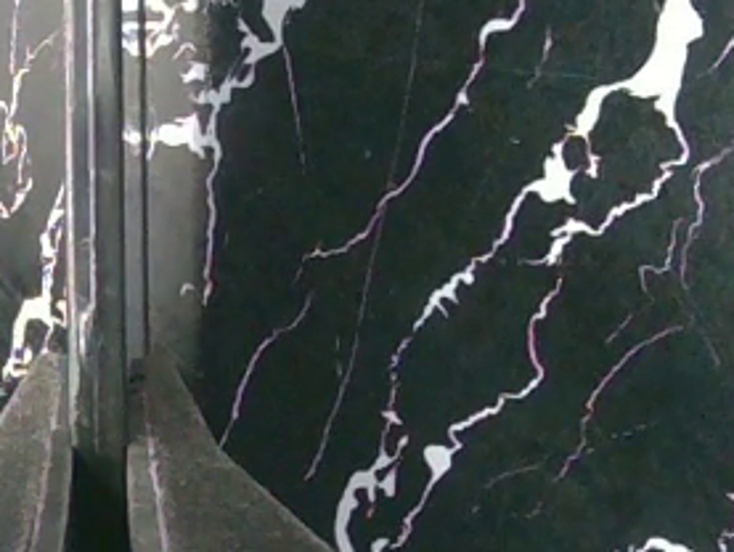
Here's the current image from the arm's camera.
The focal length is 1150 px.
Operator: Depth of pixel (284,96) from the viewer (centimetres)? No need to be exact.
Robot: 30 cm from the camera.
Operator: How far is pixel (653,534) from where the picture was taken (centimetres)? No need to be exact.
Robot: About 25 cm.
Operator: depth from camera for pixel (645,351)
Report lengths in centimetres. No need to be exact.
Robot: Around 25 cm.
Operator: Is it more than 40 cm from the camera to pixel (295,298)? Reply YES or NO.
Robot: NO
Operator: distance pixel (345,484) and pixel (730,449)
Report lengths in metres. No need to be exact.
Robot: Straight line: 0.09 m.
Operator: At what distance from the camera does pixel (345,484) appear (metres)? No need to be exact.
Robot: Depth: 0.29 m.
